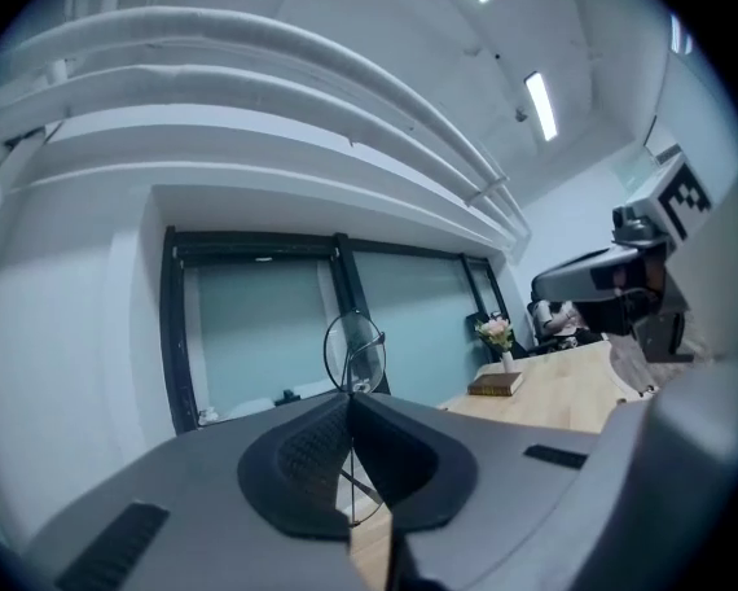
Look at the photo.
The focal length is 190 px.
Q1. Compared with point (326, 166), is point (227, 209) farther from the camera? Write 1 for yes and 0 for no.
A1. 0

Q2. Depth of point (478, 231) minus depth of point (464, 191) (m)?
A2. The depth of point (478, 231) minus the depth of point (464, 191) comes out to 0.76m.

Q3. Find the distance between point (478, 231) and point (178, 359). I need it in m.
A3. The straight-line distance between point (478, 231) and point (178, 359) is 2.80m.

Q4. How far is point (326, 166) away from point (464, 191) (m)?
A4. A string stretched from point (326, 166) to point (464, 191) would measure 1.12m.

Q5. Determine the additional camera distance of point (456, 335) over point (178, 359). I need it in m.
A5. The depth gap between point (178, 359) and the farther point (456, 335) is 1.22m.

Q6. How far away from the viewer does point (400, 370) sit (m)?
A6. Point (400, 370) has a depth from the camera of 1.20m.

